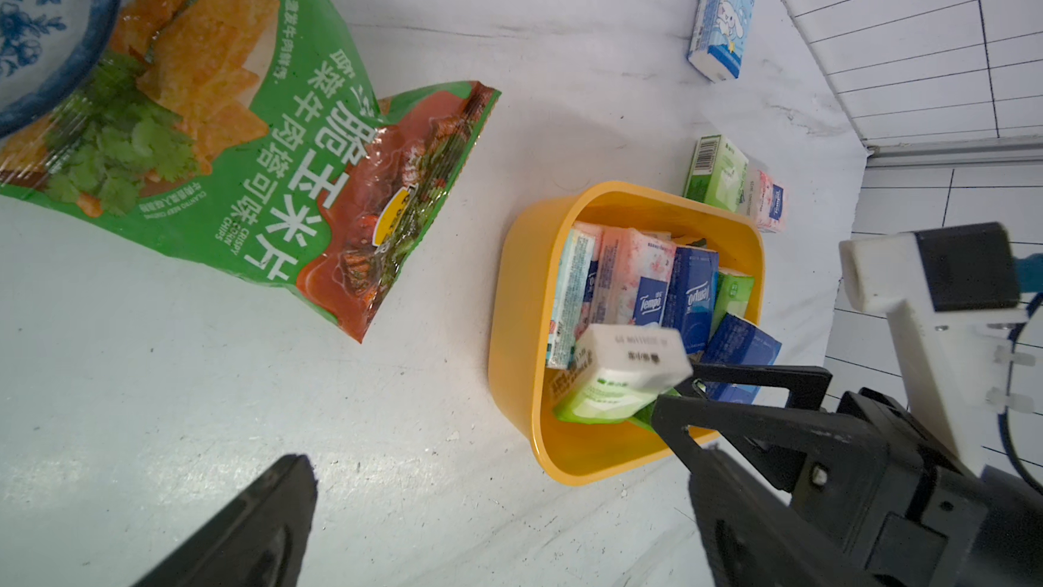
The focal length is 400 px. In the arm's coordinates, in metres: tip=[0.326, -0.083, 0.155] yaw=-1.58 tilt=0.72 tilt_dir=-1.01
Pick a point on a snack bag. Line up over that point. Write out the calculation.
Snack bag: pixel (227, 148)
Going straight down, the gripper lands at: (344, 335)
Gap right in the picture ≈ -0.043 m
Gap up in the picture ≈ 0.077 m
Picture right, in the arm's axes = (cos(yaw), sin(yaw)) = (cos(-1.58), sin(-1.58)) = (-0.009, -1.000)
Picture up, in the arm's axes = (-sin(yaw), cos(yaw)) = (1.000, -0.009)
Move = gap right × picture right + gap up × picture up = -0.043 × (-0.009, -1.000) + 0.077 × (1.000, -0.009) = (0.077, 0.042) m
Target = tip + move = (0.326, -0.083) + (0.077, 0.042) = (0.403, -0.041) m
Distance to move = √(0.077² + 0.042²) = 0.088 m
Lined up before the move (within 0.02 m)? 0.088 ≥ 0.02, so no
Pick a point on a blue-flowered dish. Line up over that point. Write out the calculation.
Blue-flowered dish: pixel (32, 53)
Going straight down, the gripper lands at: (344, 335)
Gap right in the picture ≈ -0.093 m
Gap up in the picture ≈ 0.104 m
Picture right, in the arm's axes = (cos(yaw), sin(yaw)) = (cos(-1.58), sin(-1.58)) = (-0.009, -1.000)
Picture up, in the arm's axes = (-sin(yaw), cos(yaw)) = (1.000, -0.009)
Move = gap right × picture right + gap up × picture up = -0.093 × (-0.009, -1.000) + 0.104 × (1.000, -0.009) = (0.105, 0.092) m
Target = tip + move = (0.326, -0.083) + (0.105, 0.092) = (0.431, 0.009) m
Distance to move = √(0.105² + 0.092²) = 0.140 m
Lined up before the move (within 0.02 m)? 0.140 ≥ 0.02, so no
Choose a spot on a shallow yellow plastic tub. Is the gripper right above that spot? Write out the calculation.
Shallow yellow plastic tub: pixel (584, 453)
Going straight down, the gripper lands at: (344, 335)
Gap right in the picture ≈ 0.132 m
Gap up in the picture ≈ -0.089 m
Picture right, in the arm's axes = (cos(yaw), sin(yaw)) = (cos(-1.58), sin(-1.58)) = (-0.009, -1.000)
Picture up, in the arm's axes = (-sin(yaw), cos(yaw)) = (1.000, -0.009)
Move = gap right × picture right + gap up × picture up = 0.132 × (-0.009, -1.000) + (-0.089) × (1.000, -0.009) = (-0.090, -0.131) m
Target = tip + move = (0.326, -0.083) + (-0.090, -0.131) = (0.236, -0.214) m
Distance to move = √((-0.090)² + (-0.131)²) = 0.159 m
Lined up (within 0.02 m)? 0.159 ≥ 0.02, so no
